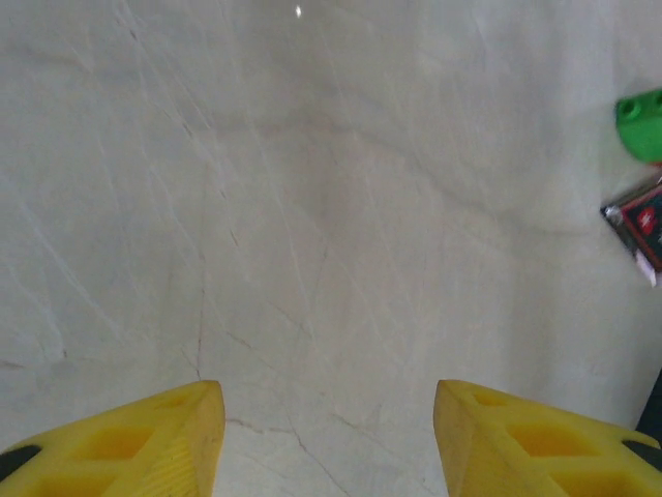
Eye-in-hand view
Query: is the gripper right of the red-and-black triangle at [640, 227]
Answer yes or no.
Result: No
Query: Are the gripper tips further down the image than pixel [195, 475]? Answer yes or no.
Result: No.
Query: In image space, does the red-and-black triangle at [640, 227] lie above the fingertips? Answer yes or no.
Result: Yes.
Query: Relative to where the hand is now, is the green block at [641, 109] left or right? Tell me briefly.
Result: For the green block at [641, 109], it's right.
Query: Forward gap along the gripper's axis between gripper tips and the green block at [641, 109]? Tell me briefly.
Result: Approximately 15.2 cm.
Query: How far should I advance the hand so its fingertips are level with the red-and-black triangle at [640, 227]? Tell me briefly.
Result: 13.6 cm along the approach axis.
